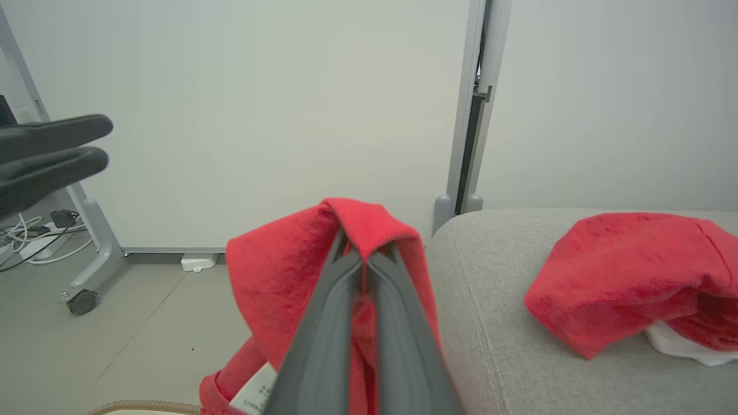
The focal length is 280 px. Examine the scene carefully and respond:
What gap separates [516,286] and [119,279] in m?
1.030

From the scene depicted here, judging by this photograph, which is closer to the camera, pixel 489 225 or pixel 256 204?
pixel 489 225

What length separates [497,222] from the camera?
0.405 m

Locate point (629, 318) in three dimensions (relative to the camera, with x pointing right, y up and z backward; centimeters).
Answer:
(18.2, -7.7, -18.6)

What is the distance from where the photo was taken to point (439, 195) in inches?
27.98

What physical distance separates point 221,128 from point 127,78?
215 millimetres

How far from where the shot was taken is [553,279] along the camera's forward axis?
231mm

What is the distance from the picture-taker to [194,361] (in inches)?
23.23

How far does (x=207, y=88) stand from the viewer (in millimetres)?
594

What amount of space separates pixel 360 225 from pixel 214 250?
858 millimetres

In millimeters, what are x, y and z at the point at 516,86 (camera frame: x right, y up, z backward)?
(313, 251, -576)

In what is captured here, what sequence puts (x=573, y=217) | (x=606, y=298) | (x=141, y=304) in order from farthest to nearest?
(x=141, y=304) > (x=573, y=217) > (x=606, y=298)

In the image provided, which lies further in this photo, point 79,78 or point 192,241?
point 192,241

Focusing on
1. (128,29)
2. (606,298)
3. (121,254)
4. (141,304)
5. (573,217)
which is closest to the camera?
(606,298)

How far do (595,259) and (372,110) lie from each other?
49.9 centimetres

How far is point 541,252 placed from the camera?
1.076 ft

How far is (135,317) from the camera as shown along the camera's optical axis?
0.687 meters

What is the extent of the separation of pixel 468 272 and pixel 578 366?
13.9 cm

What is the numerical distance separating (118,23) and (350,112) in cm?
49.3

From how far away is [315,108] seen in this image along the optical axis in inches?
24.10

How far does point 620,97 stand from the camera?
0.573 m

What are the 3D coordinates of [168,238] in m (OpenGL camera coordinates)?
(-0.563, -0.090, -0.794)

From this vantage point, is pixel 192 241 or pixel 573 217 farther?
pixel 192 241
